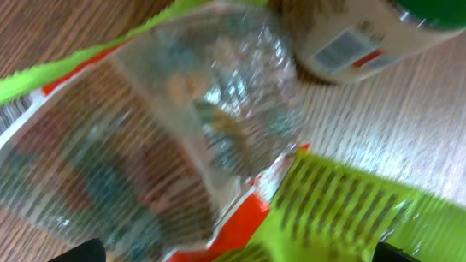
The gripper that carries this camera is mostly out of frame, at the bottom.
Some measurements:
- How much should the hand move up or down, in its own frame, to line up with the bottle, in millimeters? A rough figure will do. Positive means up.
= +68
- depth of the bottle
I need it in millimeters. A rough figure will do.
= 113
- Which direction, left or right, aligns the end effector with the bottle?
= right
